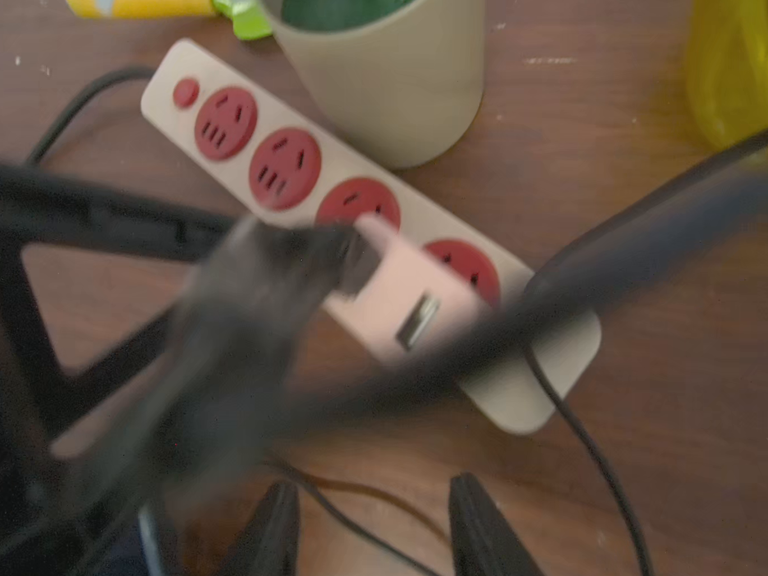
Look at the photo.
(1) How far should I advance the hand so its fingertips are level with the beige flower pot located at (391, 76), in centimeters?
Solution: Close to 9.8 centimeters.
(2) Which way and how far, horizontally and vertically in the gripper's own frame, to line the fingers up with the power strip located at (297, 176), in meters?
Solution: The gripper should go 0.027 meters to the left and 0.052 meters up.
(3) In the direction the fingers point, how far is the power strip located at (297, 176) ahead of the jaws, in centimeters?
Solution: I'd say 10.6 centimeters.
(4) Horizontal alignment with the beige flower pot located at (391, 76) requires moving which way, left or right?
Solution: Should be right.
